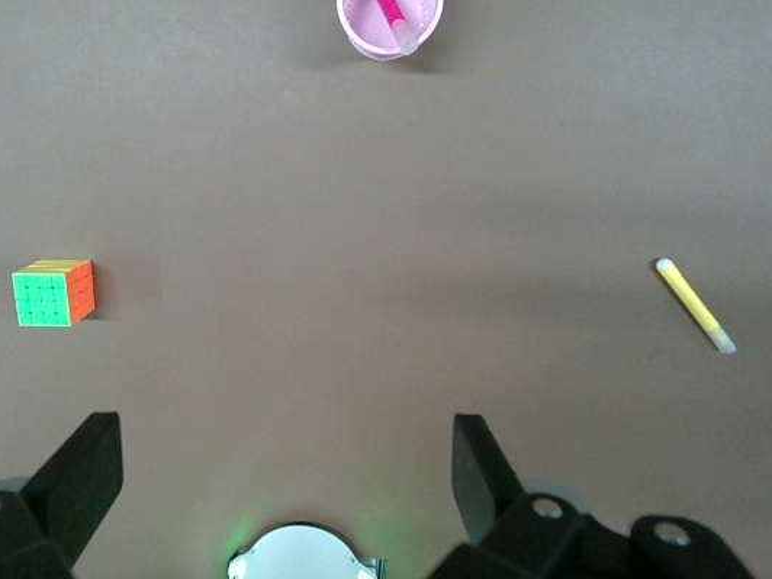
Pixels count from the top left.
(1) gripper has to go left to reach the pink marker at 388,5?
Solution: No
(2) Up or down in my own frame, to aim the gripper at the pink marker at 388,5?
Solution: up
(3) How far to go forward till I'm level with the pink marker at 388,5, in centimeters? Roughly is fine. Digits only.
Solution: 36
